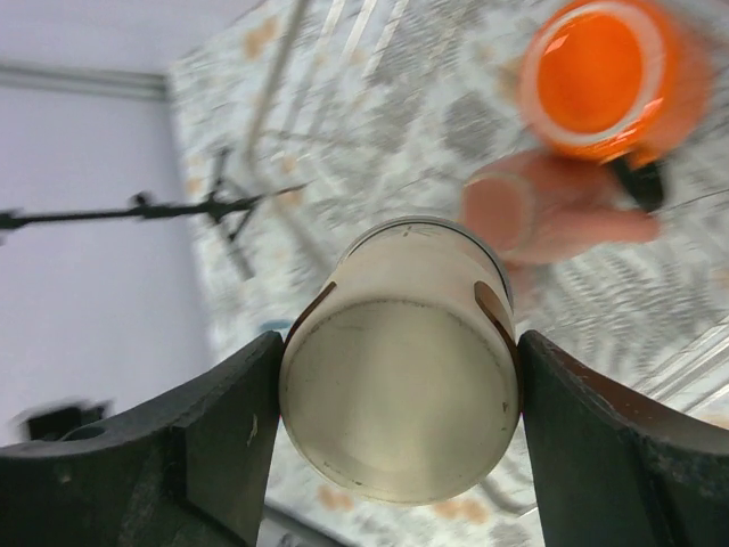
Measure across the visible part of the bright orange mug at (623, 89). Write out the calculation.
Real span ≈ 10.4 cm
Opposite edges: (536, 33), (690, 132)
Apparent span = √((690 − 536)² + (132 − 33)²) = 183 px
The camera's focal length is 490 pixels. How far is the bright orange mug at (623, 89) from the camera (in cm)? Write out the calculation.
Distance from the camera = focal length × real span ÷ apparent span = 490 × 10.4 ÷ 183 = 27.8 cm
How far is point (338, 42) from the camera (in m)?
0.523
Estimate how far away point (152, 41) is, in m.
0.664
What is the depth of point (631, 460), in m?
0.068
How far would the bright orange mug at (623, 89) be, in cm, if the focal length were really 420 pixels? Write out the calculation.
Distance from the camera = focal length × real span ÷ apparent span = 420 × 10.4 ÷ 183 = 23.9 cm
